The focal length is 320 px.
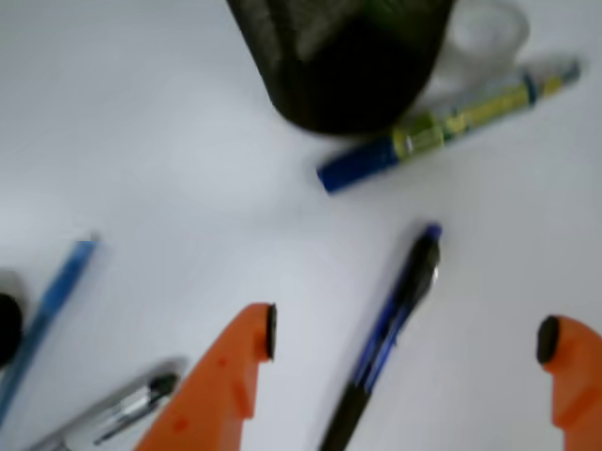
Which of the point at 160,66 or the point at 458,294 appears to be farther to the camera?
the point at 160,66

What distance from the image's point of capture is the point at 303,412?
0.138 m

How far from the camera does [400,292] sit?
135 mm

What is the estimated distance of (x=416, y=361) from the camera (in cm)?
13.4

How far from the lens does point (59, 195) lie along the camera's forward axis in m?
0.193

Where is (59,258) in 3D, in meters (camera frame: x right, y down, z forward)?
(-0.134, 0.018, 0.183)

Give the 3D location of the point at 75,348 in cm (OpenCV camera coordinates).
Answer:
(-11.6, 6.4, 16.8)

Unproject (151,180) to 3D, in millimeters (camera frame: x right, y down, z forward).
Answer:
(-83, -25, 183)

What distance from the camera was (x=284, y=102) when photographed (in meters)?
0.157

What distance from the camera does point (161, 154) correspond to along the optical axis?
186mm

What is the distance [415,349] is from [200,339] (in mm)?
100

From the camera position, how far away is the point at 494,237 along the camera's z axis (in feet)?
0.461

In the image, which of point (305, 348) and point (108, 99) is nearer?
point (305, 348)

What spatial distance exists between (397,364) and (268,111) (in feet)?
0.471

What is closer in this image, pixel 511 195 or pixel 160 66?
pixel 511 195

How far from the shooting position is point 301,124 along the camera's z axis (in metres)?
0.166

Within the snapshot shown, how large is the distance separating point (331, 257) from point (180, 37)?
0.558 ft

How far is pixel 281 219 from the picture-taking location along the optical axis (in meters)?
0.162

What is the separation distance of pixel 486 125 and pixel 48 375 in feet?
0.838

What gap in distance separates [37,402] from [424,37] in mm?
252

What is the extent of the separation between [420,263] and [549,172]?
0.075m
